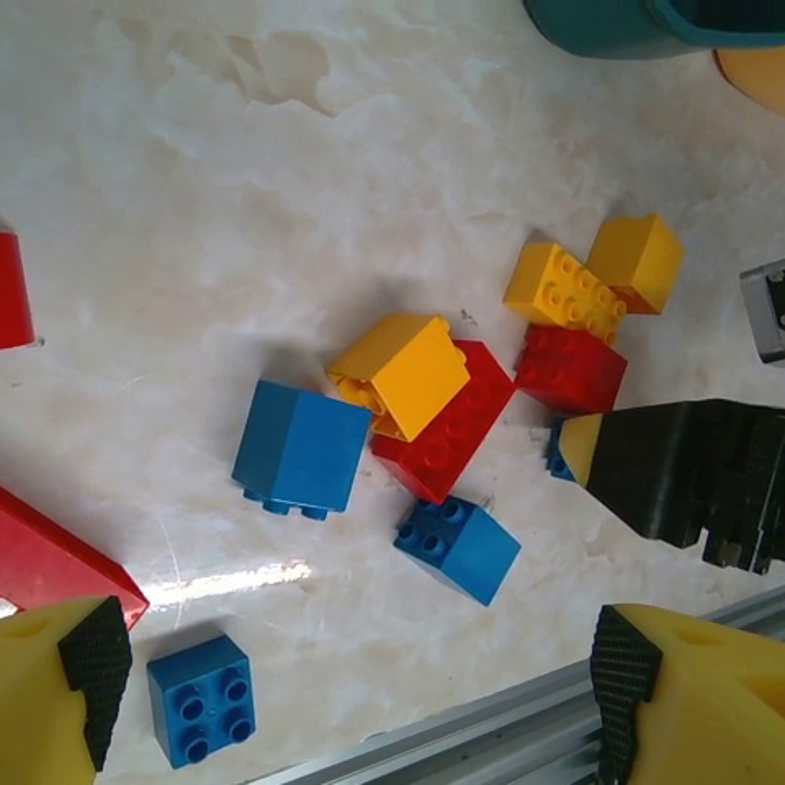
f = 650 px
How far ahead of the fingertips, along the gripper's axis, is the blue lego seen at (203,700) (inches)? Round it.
3 in
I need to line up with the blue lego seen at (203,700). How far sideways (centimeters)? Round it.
5 cm to the left
